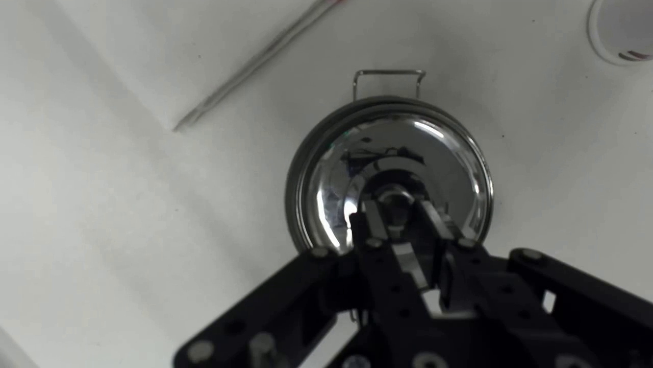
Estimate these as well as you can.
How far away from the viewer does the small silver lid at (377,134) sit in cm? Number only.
18.6
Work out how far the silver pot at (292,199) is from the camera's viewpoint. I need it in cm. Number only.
19.4
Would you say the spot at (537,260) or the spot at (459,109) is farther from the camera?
spot at (459,109)
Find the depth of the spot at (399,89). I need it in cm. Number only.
20.8
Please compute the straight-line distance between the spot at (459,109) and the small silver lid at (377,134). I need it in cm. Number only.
5.7
